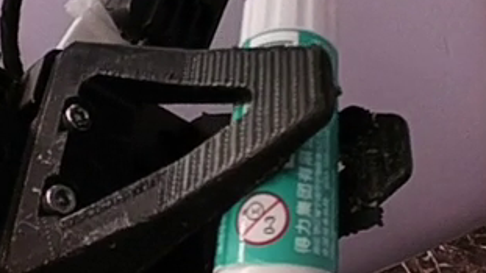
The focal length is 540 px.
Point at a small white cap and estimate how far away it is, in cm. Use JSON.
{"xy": [285, 5], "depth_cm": 11.8}
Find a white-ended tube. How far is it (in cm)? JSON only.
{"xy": [277, 242], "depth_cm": 9.2}
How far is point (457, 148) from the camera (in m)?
0.756
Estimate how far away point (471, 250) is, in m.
0.683
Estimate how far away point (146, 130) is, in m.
0.135
